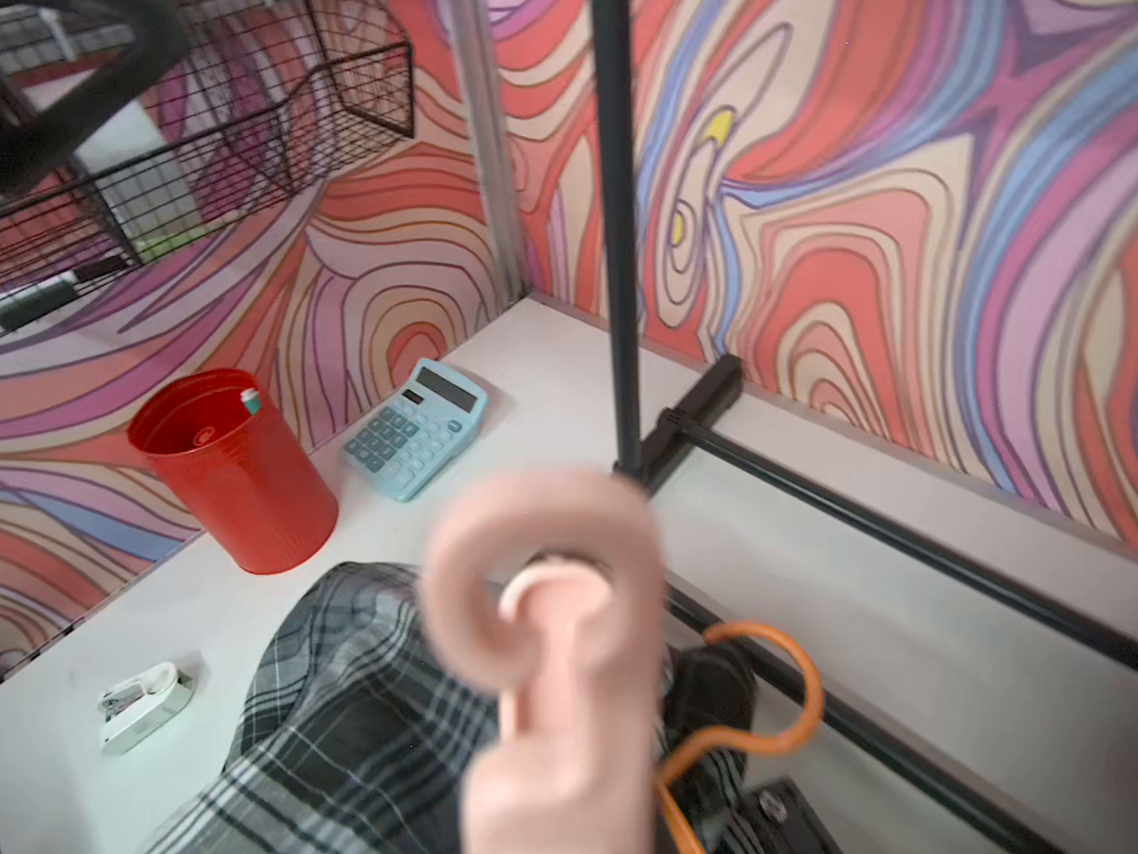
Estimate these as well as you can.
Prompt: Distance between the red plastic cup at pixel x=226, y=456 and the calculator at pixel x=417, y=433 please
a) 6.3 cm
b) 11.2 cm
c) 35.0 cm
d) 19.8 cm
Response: d

